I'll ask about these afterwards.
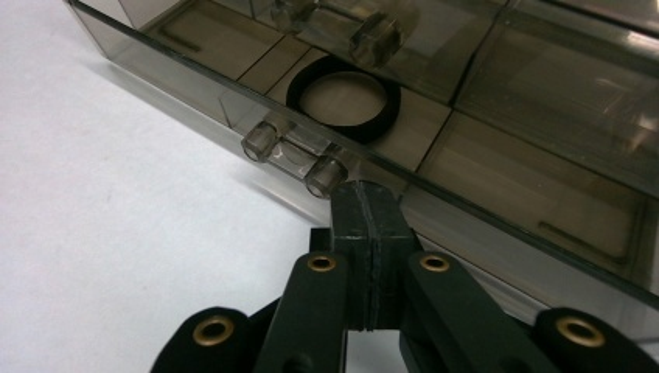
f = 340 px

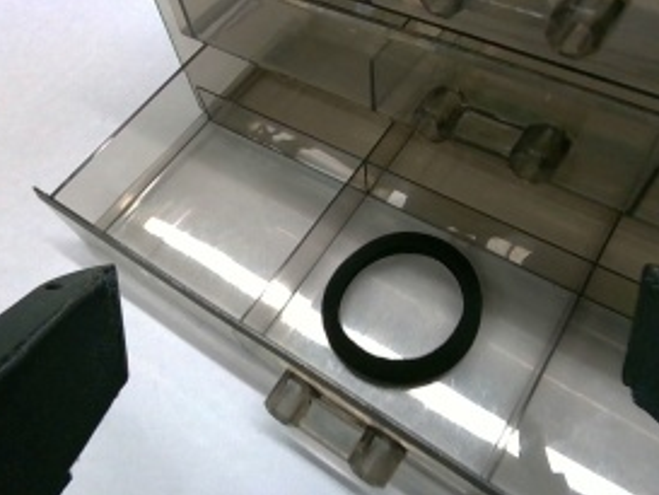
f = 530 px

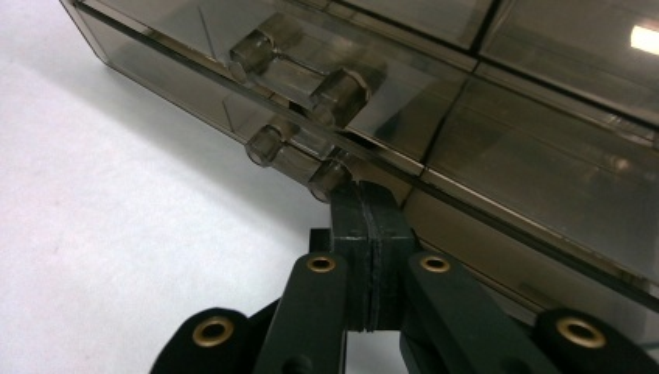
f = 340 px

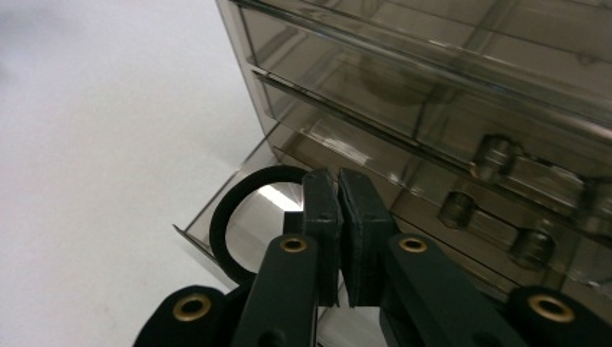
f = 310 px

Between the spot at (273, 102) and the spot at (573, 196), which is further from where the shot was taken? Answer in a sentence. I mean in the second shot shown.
The spot at (273, 102) is the more distant one.
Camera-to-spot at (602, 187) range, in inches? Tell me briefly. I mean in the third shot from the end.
About 4.7 inches from the camera.
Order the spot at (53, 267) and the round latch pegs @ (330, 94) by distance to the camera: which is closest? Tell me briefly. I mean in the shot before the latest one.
Closer: the round latch pegs @ (330, 94)
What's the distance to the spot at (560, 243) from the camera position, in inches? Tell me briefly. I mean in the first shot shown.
Looks like 4.4 inches.
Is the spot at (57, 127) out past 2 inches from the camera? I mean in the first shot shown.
yes
